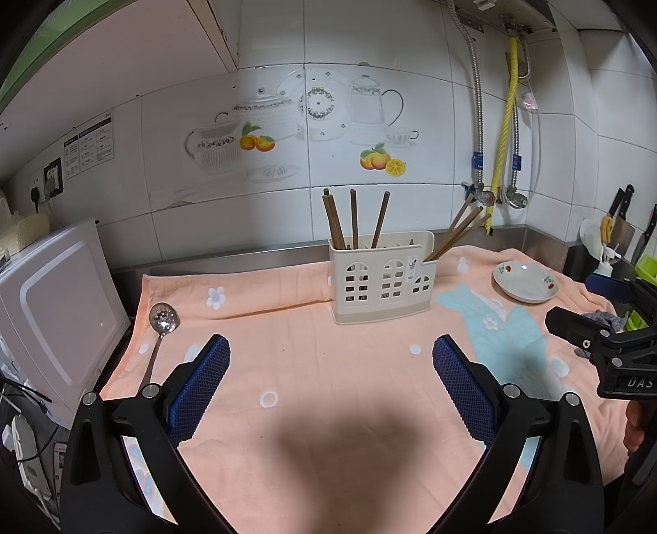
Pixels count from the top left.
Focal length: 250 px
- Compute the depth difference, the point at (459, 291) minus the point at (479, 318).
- around 9.6 cm
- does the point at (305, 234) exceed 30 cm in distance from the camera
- yes
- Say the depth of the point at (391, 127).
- around 43.8 cm
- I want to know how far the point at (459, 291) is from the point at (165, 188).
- around 65.4 cm
